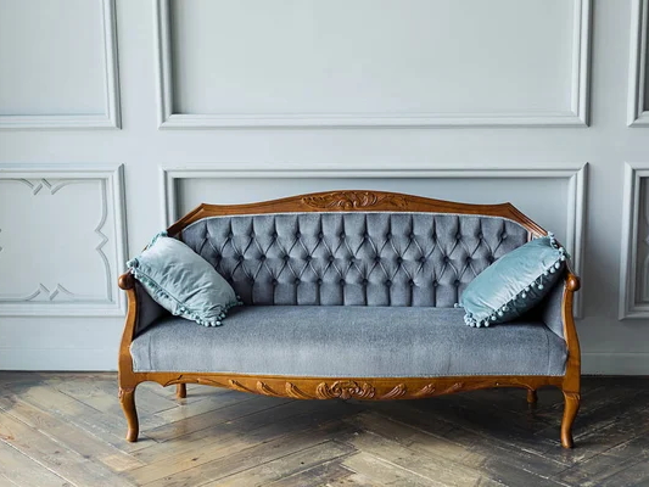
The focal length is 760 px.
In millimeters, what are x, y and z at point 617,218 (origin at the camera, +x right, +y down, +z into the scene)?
(1149, -98, 2942)

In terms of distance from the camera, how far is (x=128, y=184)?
3072 mm

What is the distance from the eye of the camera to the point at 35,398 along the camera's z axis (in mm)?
2882

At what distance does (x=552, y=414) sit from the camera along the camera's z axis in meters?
2.63

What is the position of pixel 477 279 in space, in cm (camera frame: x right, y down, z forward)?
(53, 12, 258)

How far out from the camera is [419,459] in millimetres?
2310

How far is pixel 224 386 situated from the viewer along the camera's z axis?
2416 mm

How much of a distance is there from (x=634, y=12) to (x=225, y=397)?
2095 millimetres

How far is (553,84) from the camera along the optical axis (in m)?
2.90

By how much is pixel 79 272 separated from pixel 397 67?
154 cm

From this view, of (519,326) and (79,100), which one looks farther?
(79,100)

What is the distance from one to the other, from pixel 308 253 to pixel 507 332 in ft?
2.66

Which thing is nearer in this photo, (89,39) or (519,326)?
(519,326)

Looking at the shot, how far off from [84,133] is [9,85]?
36 cm

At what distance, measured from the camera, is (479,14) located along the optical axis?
9.43ft

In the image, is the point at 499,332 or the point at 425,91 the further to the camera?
the point at 425,91

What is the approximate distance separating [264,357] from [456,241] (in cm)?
86

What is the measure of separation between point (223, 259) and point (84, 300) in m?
0.73

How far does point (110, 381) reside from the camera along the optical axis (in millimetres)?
3052

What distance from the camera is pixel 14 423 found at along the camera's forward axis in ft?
8.72

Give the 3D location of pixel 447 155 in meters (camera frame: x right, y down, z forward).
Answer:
(0.48, -0.34, 2.94)
